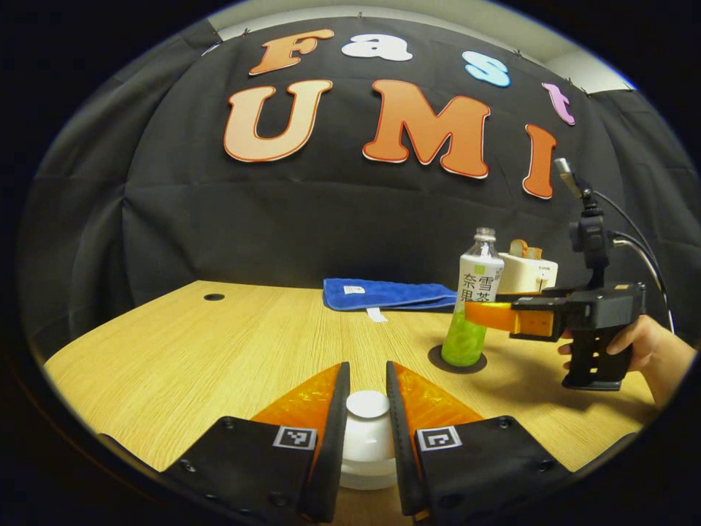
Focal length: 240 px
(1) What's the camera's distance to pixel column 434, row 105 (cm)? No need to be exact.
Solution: About 50 centimetres.
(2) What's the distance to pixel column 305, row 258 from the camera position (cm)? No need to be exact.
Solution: That's 64 centimetres.
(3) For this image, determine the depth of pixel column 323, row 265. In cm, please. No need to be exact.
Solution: 65 centimetres from the camera.
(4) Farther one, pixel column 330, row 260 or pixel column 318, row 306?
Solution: Pixel column 330, row 260, I'd say.
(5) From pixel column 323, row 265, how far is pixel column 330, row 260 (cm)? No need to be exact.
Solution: My estimate is 3 centimetres.
